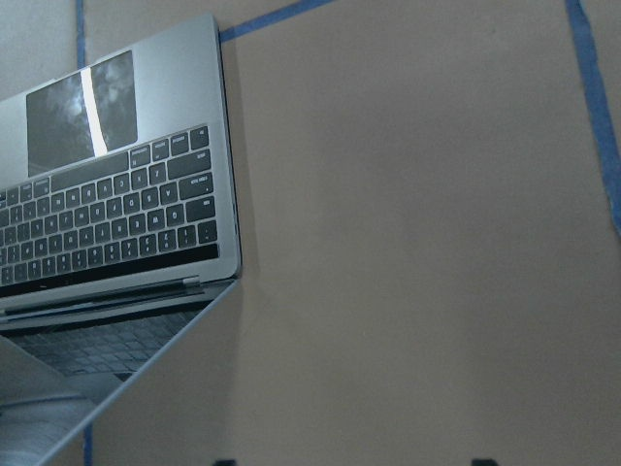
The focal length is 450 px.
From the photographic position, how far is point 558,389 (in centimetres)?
24.0

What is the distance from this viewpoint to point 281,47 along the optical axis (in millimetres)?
334

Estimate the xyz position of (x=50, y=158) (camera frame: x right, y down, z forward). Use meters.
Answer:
(-0.240, -0.067, 0.412)

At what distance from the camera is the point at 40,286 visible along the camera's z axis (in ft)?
1.31

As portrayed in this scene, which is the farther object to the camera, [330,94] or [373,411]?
[330,94]

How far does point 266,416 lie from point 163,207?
0.17 meters

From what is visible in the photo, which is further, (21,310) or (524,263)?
(21,310)

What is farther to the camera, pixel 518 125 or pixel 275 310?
pixel 275 310

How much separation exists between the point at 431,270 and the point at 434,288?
1.1 centimetres

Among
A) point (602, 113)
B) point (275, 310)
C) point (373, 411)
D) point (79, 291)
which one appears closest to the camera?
point (602, 113)

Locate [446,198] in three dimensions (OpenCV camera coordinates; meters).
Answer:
(0.083, -0.020, 0.274)

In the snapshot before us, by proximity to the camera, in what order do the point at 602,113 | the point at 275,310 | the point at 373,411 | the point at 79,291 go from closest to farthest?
the point at 602,113
the point at 373,411
the point at 275,310
the point at 79,291

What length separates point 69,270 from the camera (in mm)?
385

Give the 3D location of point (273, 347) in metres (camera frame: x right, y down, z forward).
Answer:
(-0.027, 0.080, 0.310)

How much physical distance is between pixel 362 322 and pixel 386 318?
1.6 centimetres

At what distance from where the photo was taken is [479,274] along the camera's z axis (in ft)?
0.86

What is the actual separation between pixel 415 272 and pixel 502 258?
0.164 feet

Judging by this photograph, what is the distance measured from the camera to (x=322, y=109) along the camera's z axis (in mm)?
315

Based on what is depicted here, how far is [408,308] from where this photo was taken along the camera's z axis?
276 millimetres

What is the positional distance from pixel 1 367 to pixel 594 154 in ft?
1.66

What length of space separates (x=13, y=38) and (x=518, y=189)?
513 millimetres

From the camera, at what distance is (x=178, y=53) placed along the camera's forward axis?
1.193 feet

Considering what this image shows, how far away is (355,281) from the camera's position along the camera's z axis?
0.957ft
